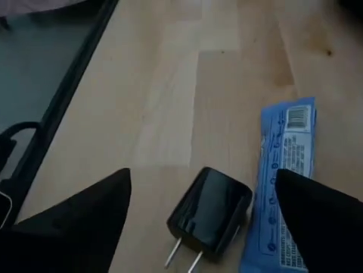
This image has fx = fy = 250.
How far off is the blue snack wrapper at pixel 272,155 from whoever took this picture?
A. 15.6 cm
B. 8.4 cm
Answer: A. 15.6 cm
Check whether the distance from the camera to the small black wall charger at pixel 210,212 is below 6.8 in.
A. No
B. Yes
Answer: B. Yes
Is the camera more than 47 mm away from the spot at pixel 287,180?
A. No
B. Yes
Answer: B. Yes
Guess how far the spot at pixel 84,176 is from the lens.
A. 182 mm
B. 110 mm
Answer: A. 182 mm
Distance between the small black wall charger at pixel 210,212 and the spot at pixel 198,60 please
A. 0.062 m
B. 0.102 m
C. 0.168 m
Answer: C. 0.168 m
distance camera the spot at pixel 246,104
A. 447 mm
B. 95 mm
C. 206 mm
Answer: C. 206 mm
